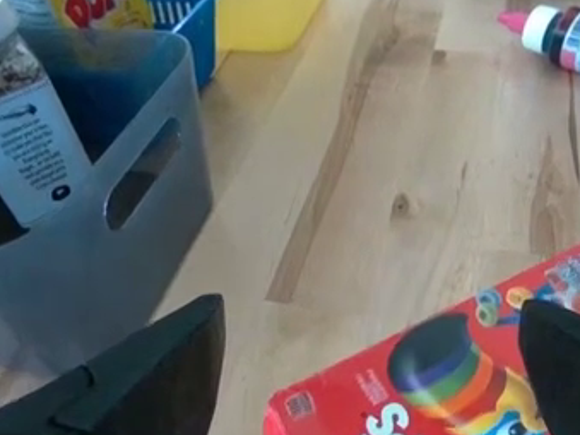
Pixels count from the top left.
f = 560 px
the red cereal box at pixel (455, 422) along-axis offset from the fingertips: 3 centimetres.
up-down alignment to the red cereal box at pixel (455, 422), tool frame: 5 centimetres down.
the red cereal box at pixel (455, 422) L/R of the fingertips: Right.
